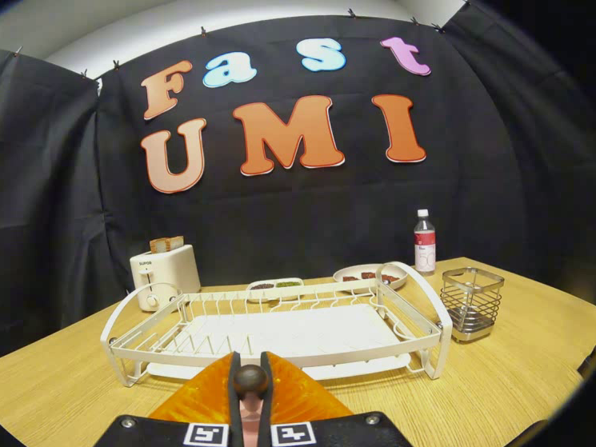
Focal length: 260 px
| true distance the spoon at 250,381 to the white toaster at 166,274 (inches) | 21 |
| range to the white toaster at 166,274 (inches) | 21 |
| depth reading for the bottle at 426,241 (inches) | 25 |
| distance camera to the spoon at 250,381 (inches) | 4 |
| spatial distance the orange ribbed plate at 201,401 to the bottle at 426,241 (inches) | 27 |
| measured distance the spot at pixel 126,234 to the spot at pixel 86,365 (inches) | 31 |
